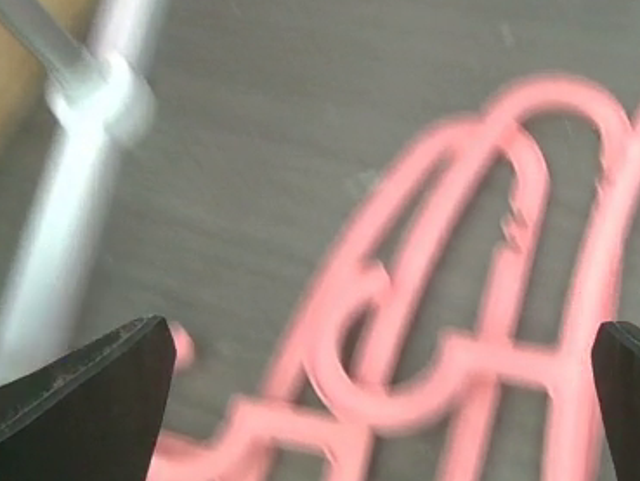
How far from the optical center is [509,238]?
0.37m

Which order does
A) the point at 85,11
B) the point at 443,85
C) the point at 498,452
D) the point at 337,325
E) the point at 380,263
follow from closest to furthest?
the point at 498,452 → the point at 337,325 → the point at 380,263 → the point at 443,85 → the point at 85,11

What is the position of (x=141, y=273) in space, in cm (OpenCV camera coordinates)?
(-9.9, 1.9, 43.5)

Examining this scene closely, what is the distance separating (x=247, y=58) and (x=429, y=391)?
259mm

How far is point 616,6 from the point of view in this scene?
16.49 inches

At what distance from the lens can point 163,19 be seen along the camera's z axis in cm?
52.7

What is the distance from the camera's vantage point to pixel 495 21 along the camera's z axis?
440mm

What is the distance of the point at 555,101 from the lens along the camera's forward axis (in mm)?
393

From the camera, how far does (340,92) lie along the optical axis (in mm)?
451

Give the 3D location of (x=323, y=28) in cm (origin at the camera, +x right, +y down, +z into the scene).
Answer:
(0.3, -13.4, 47.9)

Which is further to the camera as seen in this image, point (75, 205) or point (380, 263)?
point (75, 205)

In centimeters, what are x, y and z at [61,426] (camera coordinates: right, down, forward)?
(-3.5, 2.5, 10.4)

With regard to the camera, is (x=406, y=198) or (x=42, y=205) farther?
(x=42, y=205)

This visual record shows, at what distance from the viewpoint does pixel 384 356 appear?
0.35 metres

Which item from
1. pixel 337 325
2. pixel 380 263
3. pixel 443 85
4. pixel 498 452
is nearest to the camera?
pixel 498 452

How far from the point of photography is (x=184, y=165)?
46.2 cm

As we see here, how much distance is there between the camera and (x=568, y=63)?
41.1cm

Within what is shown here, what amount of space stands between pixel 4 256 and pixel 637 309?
0.36 meters

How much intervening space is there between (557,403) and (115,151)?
0.996 ft

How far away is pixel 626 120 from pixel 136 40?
12.31 inches

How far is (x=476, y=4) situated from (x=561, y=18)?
5.3 centimetres

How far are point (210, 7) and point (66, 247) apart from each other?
19.5 cm

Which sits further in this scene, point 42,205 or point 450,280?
point 42,205
